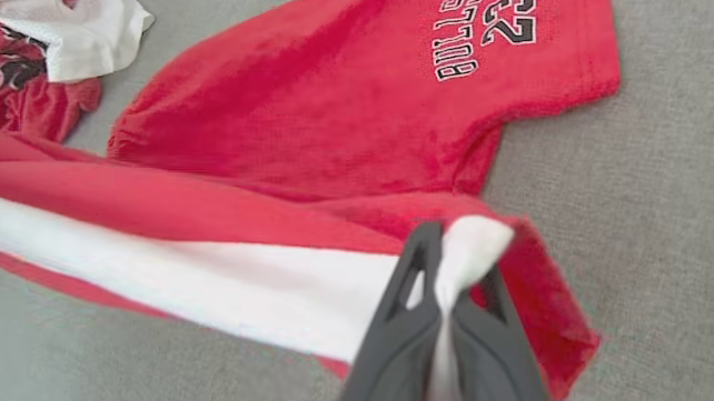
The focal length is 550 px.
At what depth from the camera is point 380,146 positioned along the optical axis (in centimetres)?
28.4

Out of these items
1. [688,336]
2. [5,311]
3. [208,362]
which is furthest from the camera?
[5,311]

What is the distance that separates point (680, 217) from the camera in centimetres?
19.8

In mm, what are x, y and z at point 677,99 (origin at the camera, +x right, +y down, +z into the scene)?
(136, -44, 215)

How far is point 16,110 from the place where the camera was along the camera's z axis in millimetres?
470

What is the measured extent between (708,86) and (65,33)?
17.44 inches

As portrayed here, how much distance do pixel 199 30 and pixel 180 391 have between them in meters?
0.277

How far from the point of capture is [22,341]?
45.0 cm

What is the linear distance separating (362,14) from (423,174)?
109 mm

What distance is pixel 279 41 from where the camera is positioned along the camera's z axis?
0.328 metres

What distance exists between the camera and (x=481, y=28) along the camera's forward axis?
27.5cm

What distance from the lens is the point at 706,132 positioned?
203 millimetres

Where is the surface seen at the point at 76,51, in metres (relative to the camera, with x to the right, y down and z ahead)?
(-0.206, -0.111, 0.447)

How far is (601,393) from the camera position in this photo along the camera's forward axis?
0.638ft

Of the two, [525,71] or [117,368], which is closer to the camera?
[525,71]

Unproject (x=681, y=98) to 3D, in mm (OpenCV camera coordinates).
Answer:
(137, -44, 214)

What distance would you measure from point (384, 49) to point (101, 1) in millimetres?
273

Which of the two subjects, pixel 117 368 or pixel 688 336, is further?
pixel 117 368

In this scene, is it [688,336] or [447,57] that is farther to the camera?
[447,57]

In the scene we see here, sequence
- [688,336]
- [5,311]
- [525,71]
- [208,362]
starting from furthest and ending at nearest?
1. [5,311]
2. [208,362]
3. [525,71]
4. [688,336]

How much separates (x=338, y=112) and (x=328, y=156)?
2.6 centimetres

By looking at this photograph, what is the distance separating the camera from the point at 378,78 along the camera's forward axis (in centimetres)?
30.0

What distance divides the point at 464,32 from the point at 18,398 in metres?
0.399
